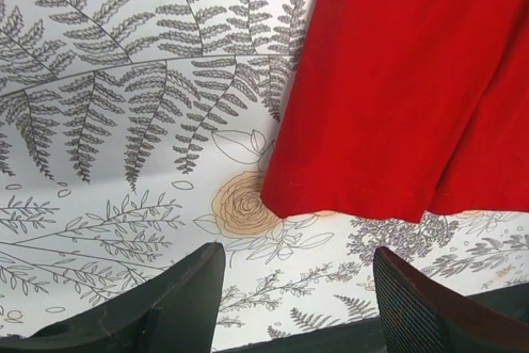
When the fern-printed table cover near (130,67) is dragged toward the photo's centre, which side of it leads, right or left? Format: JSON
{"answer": "right"}
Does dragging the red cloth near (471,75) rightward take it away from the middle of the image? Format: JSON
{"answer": "yes"}
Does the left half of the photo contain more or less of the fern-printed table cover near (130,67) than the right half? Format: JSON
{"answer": "more"}
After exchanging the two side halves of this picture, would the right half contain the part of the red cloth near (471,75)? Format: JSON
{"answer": "no"}
